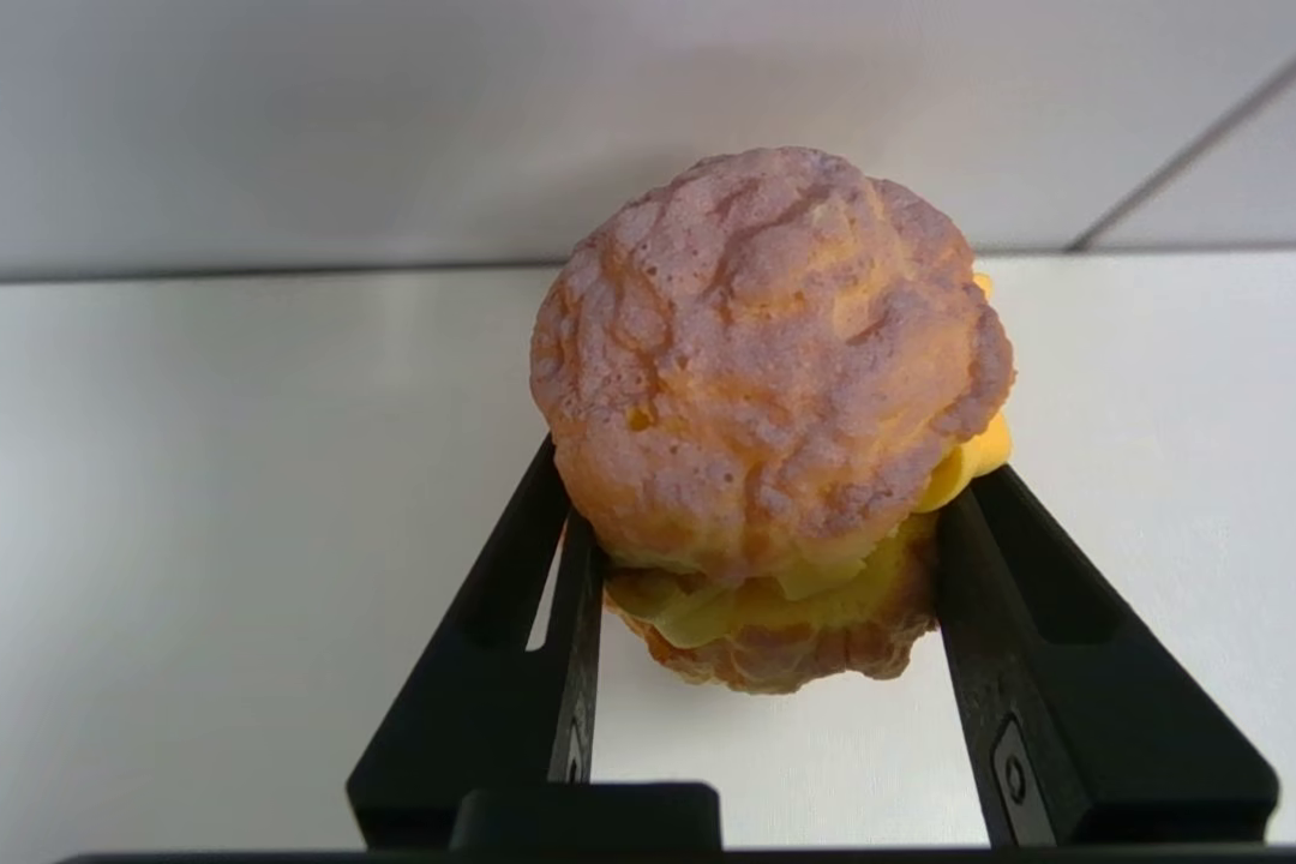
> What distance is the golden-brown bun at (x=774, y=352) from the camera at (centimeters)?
about 9.2 cm
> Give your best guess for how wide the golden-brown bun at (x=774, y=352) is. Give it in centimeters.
about 5.5 cm
